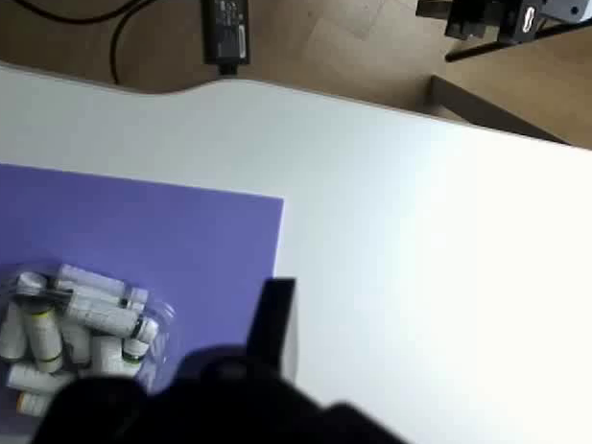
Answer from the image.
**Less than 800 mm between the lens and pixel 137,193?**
Yes

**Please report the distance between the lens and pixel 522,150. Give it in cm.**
Roughly 64.3 cm

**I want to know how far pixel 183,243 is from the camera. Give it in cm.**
Roughly 62.9 cm

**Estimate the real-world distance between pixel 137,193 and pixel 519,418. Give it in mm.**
Roughly 474 mm

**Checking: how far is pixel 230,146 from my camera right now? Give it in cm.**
Roughly 60.6 cm

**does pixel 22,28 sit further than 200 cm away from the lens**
No

